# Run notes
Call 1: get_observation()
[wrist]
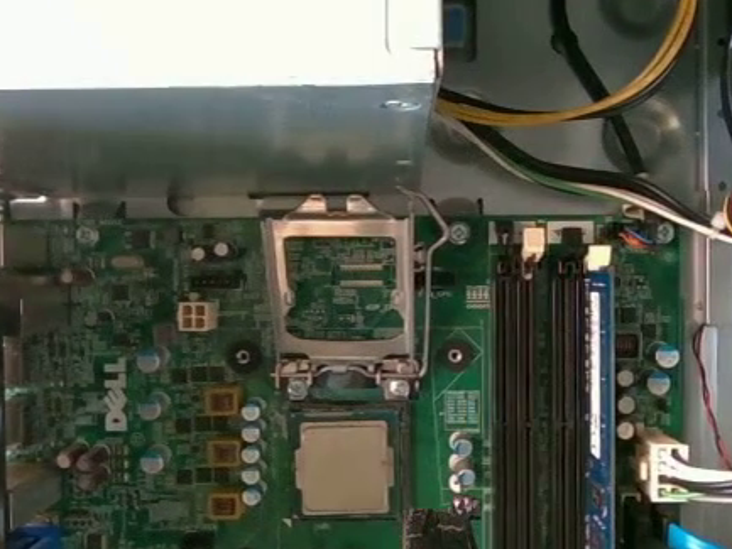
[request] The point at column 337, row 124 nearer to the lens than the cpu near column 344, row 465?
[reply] yes
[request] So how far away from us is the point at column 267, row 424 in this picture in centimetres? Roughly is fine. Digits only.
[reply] 24
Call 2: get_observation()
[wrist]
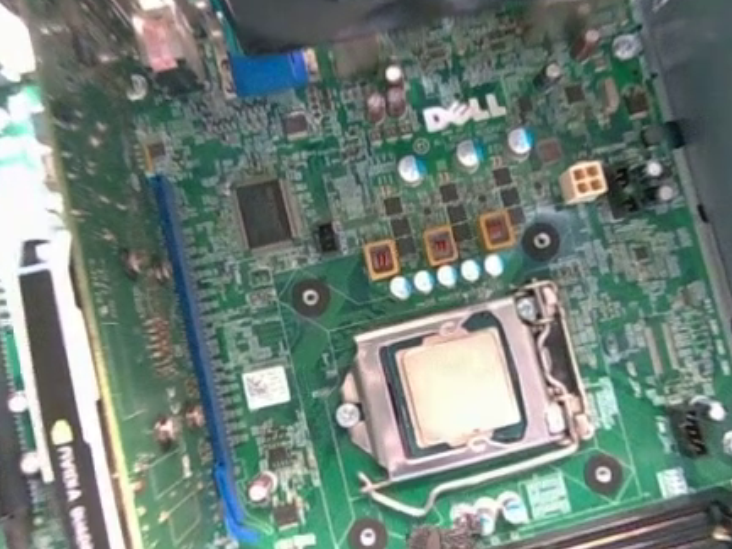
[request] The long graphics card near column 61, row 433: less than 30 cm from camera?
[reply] yes
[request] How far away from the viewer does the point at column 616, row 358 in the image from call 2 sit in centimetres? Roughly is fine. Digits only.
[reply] 21
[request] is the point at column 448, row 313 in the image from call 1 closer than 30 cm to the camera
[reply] yes
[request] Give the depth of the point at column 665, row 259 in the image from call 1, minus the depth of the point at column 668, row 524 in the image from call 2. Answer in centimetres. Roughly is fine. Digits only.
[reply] 3
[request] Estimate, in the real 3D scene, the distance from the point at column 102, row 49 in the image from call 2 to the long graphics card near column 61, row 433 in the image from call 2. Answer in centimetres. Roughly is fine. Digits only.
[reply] 10
